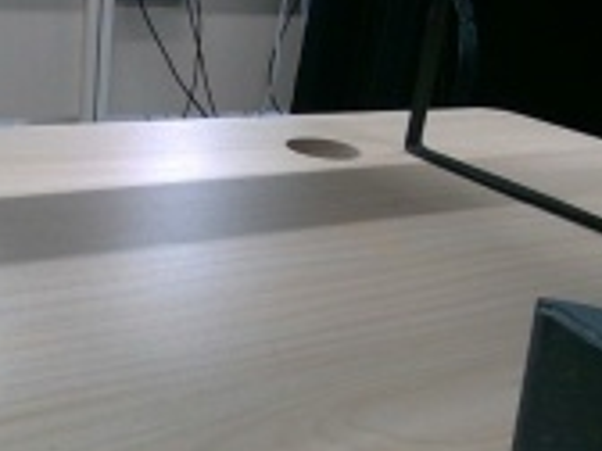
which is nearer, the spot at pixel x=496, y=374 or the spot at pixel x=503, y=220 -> The spot at pixel x=496, y=374.
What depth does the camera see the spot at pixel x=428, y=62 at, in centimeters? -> 63.9 centimetres.
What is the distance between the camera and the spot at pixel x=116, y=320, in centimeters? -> 31.6 centimetres.
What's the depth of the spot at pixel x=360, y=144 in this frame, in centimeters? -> 66.3 centimetres.
